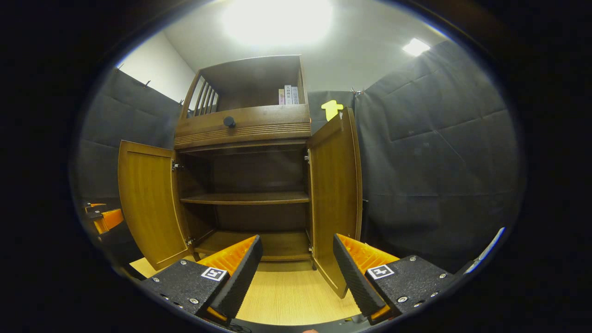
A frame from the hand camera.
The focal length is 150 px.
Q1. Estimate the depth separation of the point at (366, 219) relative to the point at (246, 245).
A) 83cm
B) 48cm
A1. A

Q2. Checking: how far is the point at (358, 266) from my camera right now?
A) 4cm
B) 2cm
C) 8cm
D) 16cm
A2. C

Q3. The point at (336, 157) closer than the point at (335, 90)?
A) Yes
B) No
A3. A

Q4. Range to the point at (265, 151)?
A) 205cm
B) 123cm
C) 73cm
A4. C

